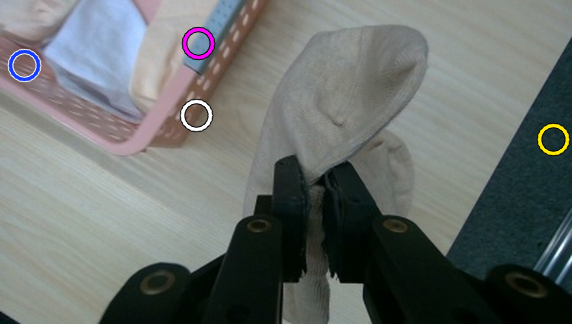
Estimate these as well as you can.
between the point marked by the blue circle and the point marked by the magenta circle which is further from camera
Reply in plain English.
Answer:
Farther: the point marked by the blue circle
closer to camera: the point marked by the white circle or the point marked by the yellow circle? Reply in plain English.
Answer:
Looks like the point marked by the white circle.
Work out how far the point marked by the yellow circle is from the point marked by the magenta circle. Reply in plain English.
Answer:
Around 107.2 cm, point to point.
